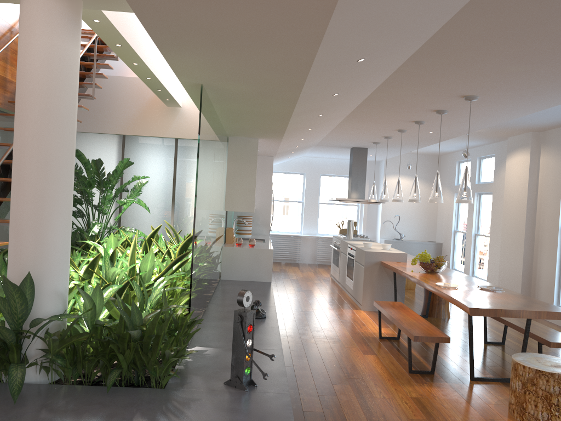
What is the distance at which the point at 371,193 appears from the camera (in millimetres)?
8103

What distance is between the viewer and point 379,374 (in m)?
4.25

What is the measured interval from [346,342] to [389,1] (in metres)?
3.81

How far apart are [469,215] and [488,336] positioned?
4.19m

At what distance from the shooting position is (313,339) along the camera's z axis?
5.20 meters

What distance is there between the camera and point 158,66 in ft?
17.3

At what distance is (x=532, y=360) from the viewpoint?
11.6 feet

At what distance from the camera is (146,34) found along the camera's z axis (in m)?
4.66

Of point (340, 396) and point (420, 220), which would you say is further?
point (420, 220)

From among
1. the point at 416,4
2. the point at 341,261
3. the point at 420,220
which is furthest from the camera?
the point at 420,220

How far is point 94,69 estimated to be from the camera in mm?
5413

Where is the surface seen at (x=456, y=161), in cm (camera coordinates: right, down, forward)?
(373, -103, 1031)

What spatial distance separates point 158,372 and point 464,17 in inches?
102

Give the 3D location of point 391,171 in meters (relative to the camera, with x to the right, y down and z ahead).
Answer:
(2.54, -0.88, 11.12)

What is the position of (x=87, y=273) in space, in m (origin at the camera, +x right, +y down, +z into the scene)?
(-1.47, 0.48, 3.71)

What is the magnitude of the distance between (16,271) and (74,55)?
50.1 inches

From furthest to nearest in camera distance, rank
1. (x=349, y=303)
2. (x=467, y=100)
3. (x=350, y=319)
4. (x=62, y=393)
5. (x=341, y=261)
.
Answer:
(x=341, y=261) > (x=349, y=303) > (x=350, y=319) > (x=467, y=100) > (x=62, y=393)

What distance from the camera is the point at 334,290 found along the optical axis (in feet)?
27.0

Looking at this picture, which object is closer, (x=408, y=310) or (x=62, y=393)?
(x=62, y=393)

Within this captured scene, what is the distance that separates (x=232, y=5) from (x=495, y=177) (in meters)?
7.63

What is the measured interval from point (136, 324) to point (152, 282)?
83 cm

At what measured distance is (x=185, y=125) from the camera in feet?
22.8

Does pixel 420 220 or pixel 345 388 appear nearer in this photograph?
pixel 345 388
